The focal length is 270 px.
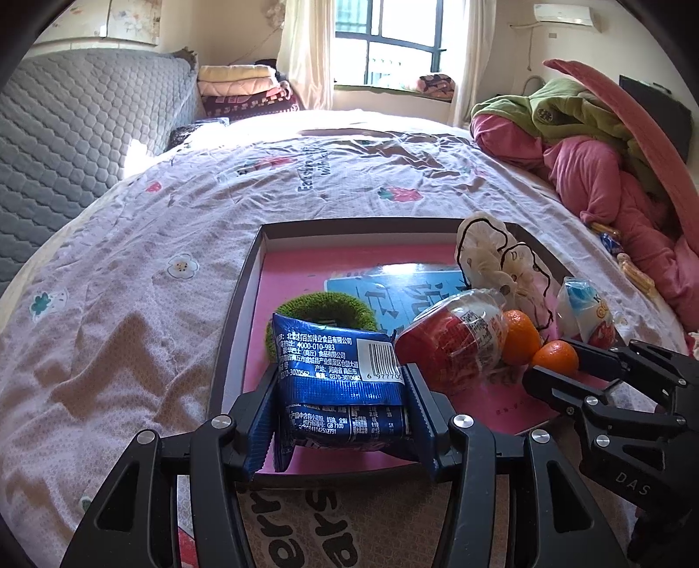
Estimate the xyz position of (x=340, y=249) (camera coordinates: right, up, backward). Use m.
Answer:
(-0.005, 0.051, -0.269)

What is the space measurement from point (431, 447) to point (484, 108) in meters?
1.167

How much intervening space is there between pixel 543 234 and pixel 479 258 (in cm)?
24.3

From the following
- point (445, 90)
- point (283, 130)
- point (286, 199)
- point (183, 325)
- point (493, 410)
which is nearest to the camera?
point (493, 410)

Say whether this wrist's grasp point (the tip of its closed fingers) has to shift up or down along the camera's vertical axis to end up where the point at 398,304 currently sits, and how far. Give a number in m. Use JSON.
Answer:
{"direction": "up", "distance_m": 0.031}

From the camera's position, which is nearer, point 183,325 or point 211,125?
point 183,325

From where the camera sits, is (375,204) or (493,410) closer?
(493,410)

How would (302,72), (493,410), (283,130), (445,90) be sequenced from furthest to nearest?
1. (445,90)
2. (302,72)
3. (283,130)
4. (493,410)

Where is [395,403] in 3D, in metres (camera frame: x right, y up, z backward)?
(0.019, -0.040, -0.097)

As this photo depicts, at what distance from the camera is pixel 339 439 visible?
0.086 m

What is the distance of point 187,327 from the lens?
7.39 inches

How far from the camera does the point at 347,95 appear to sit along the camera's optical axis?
2.082 m

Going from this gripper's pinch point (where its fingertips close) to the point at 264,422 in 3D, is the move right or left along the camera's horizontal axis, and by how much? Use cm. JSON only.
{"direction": "left", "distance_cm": 2.7}

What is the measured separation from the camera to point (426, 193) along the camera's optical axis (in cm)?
40.0

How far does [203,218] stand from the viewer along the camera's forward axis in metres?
0.304

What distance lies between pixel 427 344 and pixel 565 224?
45.7 centimetres

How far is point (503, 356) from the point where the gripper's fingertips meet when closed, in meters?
0.104

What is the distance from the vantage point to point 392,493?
0.110 meters

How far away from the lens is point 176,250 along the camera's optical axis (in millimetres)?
249

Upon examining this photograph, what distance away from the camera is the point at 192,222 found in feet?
0.971

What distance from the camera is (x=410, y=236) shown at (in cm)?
27.6

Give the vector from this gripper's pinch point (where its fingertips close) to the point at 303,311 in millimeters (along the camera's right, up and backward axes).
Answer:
(-27, 27, -48)

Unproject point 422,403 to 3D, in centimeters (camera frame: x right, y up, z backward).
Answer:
(2.7, -3.7, -8.7)

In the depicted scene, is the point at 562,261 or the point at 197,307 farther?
the point at 562,261

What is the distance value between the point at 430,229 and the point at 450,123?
2.950 meters

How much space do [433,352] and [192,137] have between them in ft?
2.976

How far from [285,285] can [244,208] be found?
169 millimetres
